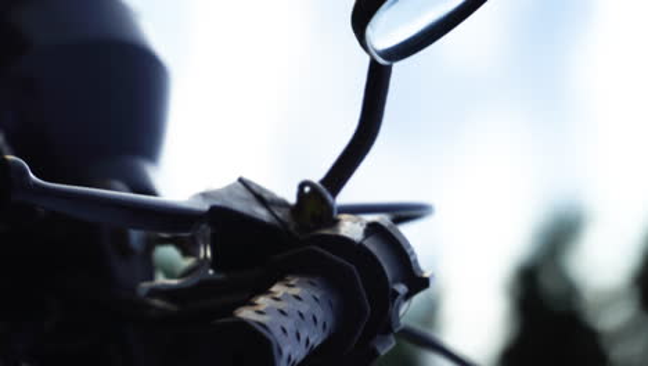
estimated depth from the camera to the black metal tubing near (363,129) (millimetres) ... 989
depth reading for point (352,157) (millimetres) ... 984
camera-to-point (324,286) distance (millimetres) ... 892
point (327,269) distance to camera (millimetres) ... 908
